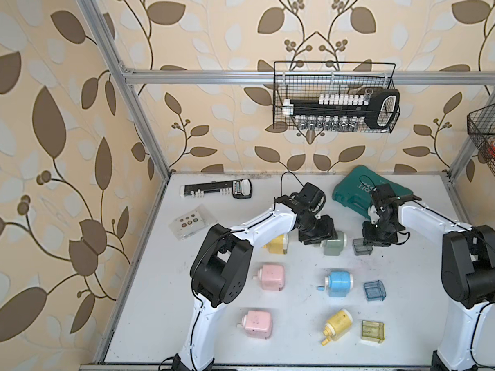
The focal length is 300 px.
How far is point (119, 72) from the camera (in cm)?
90.9
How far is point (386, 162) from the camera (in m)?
1.219
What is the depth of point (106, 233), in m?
0.893
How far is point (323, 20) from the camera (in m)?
0.822
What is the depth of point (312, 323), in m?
0.857
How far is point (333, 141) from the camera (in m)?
1.138
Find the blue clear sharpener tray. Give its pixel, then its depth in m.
(375, 291), 0.920 m
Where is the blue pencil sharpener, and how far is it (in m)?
(337, 283), 0.850 m
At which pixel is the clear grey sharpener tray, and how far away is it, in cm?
(359, 249), 100.0 cm
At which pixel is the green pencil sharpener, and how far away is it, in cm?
(332, 247), 95.6 cm
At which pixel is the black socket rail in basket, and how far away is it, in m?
(379, 108), 0.850 m
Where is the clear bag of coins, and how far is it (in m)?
(200, 217), 1.058 m
